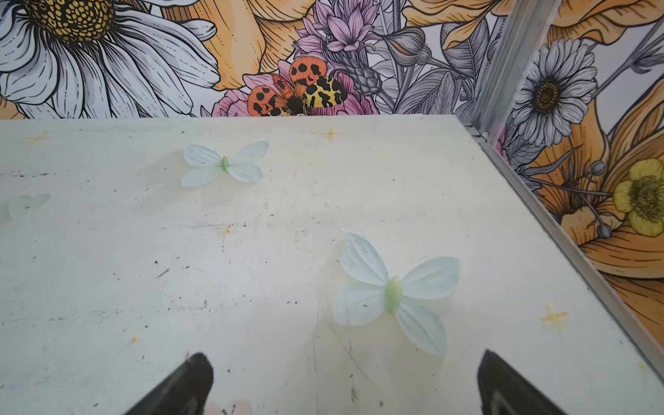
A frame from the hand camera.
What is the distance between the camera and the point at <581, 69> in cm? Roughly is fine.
29 cm.
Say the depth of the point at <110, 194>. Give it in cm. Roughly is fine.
29 cm.
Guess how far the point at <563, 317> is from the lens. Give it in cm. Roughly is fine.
20 cm.
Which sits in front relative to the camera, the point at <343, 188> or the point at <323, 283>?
The point at <323, 283>.
